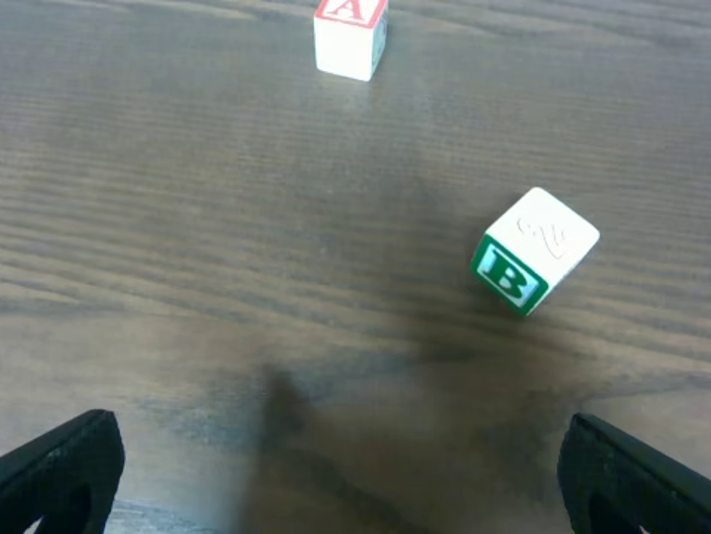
<question>Would a 2 centimeters slot accommodate the block at pixel (x=542, y=238) widthwise? Yes or no?</question>
<answer>no</answer>
<question>Tell me the distance between the camera and the block at pixel (x=542, y=238). [cm] No need to be exact.</question>
<answer>17 centimeters</answer>
